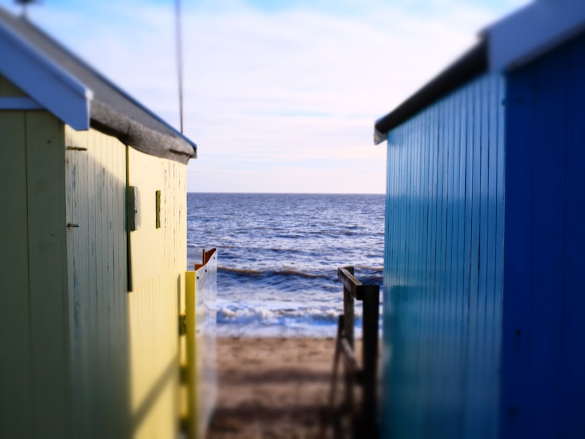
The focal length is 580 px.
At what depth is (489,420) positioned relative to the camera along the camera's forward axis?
286 cm

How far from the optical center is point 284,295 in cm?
2154

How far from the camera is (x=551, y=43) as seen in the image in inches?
102

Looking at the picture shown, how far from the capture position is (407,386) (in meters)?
4.86

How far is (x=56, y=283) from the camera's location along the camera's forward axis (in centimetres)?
339

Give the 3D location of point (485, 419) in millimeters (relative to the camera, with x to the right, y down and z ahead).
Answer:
(969, 1005, 2918)

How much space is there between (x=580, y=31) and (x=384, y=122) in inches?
116

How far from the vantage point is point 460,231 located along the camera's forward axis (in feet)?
11.3

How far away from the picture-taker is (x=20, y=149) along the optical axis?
3349mm

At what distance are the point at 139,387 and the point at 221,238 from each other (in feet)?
118

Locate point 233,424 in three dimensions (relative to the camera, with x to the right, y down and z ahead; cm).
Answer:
(-74, 256, 727)

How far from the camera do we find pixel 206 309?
7.28 meters

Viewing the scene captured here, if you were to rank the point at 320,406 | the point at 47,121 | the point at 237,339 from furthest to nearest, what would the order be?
1. the point at 237,339
2. the point at 320,406
3. the point at 47,121

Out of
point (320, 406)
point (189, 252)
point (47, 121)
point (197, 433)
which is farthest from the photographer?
point (189, 252)

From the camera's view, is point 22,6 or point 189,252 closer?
point 22,6

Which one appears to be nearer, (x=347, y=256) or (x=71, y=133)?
(x=71, y=133)

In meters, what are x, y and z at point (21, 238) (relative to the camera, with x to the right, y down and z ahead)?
(-1.56, 0.11, 3.38)

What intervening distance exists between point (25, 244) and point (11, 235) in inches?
3.9

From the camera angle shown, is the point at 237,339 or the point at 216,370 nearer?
the point at 216,370

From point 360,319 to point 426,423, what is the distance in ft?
41.2

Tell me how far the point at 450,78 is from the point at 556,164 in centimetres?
90

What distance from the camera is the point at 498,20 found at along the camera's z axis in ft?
8.31

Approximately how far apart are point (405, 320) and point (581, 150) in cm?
268
